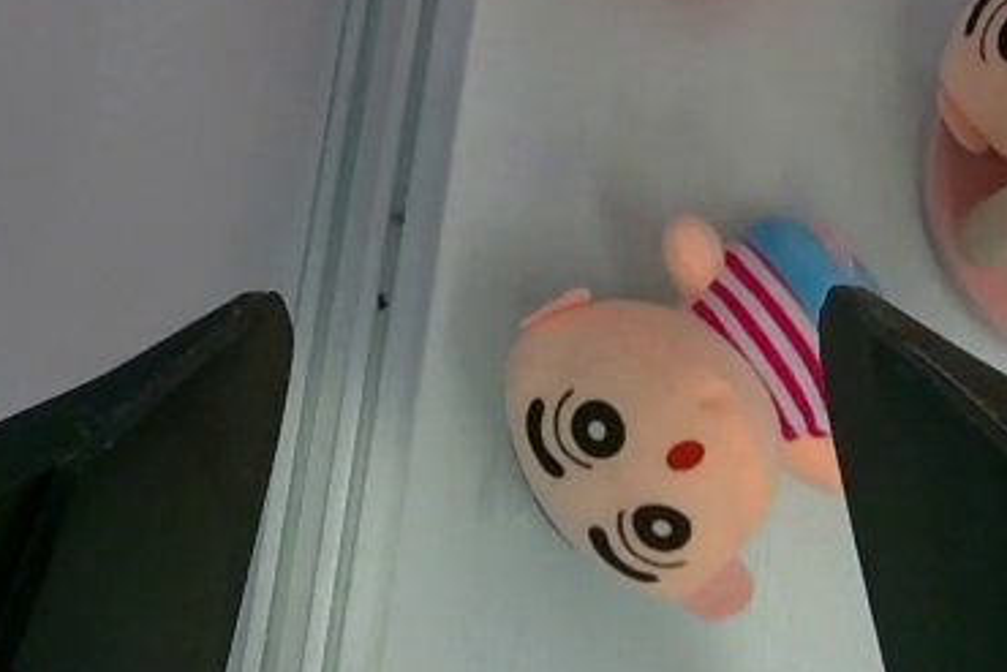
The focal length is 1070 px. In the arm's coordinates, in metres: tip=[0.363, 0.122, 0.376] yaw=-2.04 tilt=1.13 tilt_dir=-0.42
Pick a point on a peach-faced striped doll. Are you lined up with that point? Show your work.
Peach-faced striped doll: pixel (654, 425)
Where the gripper would land if it went straight down: (638, 410)
Offset right in the picture ≈ 0.006 m
Offset up in the picture ≈ -0.006 m
Picture right, in the arm's axes = (cos(yaw), sin(yaw)) = (cos(-2.04), sin(-2.04)) = (-0.452, -0.892)
Picture up, in the arm's axes = (-sin(yaw), cos(yaw)) = (0.892, -0.452)
Move = offset right × picture right + offset up × picture up = 0.006 × (-0.452, -0.892) + (-0.006) × (0.892, -0.452) = (-0.008, -0.003) m
Target = tip + move = (0.363, 0.122) + (-0.008, -0.003) = (0.355, 0.119) m
Length of the move = √((-0.008)² + (-0.003)²) = 0.009 m
Lined up (within 0.02 m)? 0.009 < 0.02, so yes
